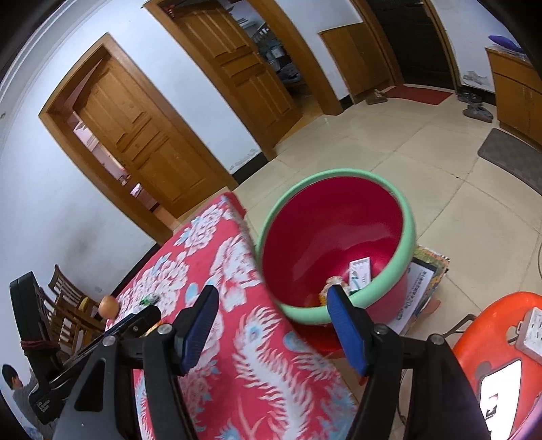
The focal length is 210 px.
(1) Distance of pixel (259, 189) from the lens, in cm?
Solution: The depth is 161.0 centimeters.
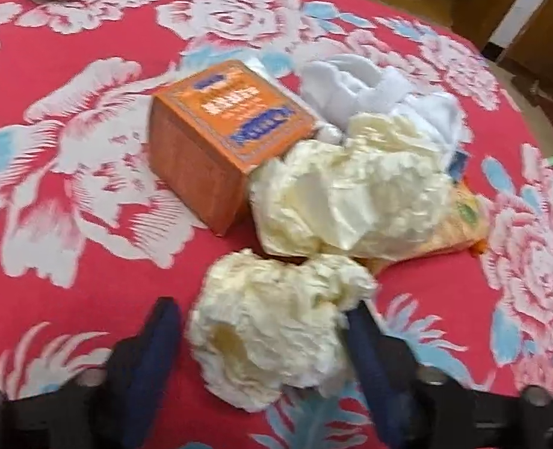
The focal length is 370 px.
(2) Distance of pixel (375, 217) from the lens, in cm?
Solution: The depth is 10.7 centimeters.
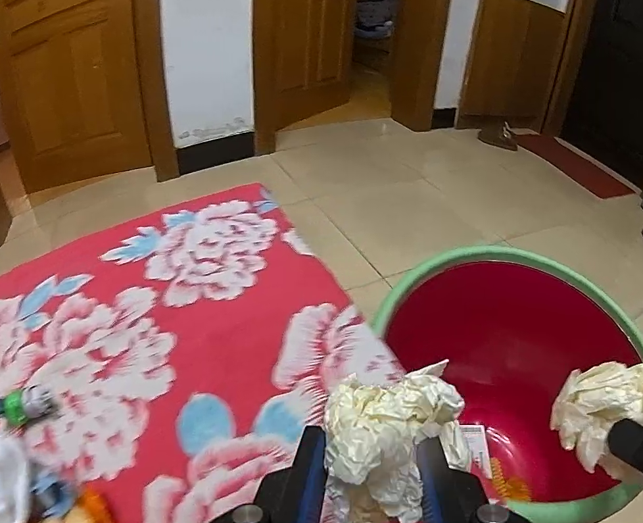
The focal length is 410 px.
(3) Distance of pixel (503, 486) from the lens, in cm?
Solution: The depth is 37.9 centimeters.
